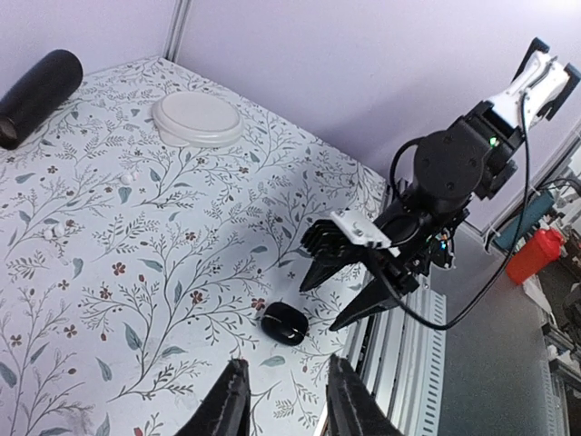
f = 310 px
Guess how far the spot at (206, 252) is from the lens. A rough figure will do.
38 cm
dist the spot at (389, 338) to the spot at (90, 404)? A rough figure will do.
37 cm
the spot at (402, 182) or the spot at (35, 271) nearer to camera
the spot at (35, 271)
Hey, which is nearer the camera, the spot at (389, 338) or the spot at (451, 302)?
the spot at (389, 338)
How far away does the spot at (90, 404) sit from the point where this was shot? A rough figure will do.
20 cm
